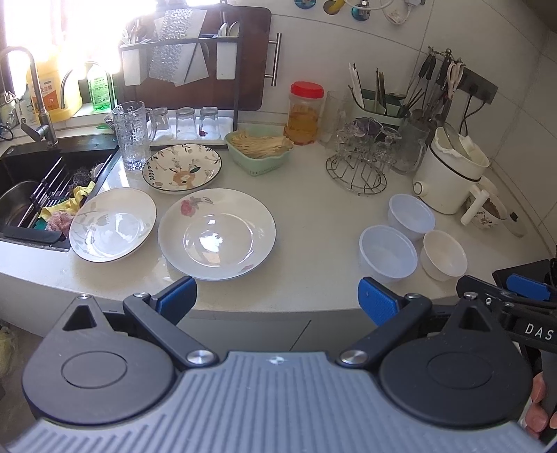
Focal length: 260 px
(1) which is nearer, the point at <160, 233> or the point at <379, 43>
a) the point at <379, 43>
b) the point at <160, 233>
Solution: b) the point at <160, 233>
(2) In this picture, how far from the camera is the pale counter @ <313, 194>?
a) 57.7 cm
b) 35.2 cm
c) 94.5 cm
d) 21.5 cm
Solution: a) 57.7 cm
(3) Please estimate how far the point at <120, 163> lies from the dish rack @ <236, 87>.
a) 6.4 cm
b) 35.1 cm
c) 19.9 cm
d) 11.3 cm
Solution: b) 35.1 cm
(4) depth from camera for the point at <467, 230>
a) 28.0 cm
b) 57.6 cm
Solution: b) 57.6 cm
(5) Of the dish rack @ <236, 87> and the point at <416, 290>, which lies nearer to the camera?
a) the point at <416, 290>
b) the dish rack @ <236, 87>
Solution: a) the point at <416, 290>
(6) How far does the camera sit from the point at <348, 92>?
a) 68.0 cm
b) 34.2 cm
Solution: a) 68.0 cm
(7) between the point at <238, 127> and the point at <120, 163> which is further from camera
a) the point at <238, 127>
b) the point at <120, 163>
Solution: a) the point at <238, 127>
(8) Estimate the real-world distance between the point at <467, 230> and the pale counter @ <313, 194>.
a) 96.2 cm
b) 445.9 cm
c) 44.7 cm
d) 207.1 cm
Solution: c) 44.7 cm
